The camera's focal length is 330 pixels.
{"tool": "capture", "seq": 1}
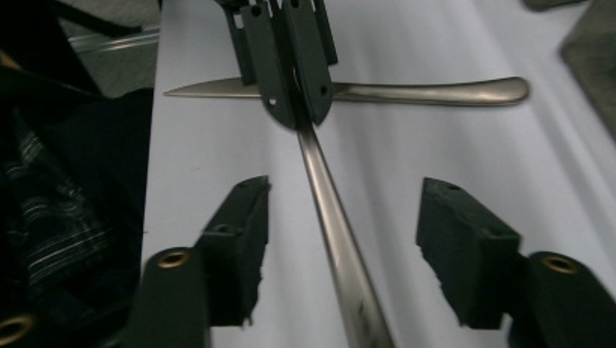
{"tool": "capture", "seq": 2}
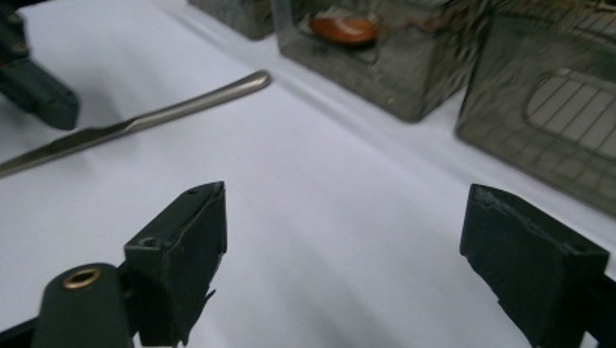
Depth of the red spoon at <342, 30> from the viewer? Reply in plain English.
The z-distance from the camera to the red spoon at <342, 30> is 11 inches.
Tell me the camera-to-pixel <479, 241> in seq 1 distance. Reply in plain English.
The z-distance from the camera to pixel <479, 241> in seq 1 is 3 inches.
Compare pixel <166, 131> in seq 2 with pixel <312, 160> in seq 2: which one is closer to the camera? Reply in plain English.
Of pixel <166, 131> in seq 2 and pixel <312, 160> in seq 2, the shallower in depth is pixel <312, 160> in seq 2.
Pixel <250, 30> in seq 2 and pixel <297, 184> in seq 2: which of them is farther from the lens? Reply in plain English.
When pixel <250, 30> in seq 2 and pixel <297, 184> in seq 2 are compared by camera distance, the farther is pixel <250, 30> in seq 2.
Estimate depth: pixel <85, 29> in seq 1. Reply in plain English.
From where the picture was taken, pixel <85, 29> in seq 1 is about 43 inches away.
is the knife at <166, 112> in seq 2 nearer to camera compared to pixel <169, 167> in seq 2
no
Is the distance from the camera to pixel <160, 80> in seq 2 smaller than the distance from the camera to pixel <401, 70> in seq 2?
no
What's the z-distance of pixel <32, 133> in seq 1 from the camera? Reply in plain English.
Along the camera's viewing axis, pixel <32, 133> in seq 1 is 12 inches out.
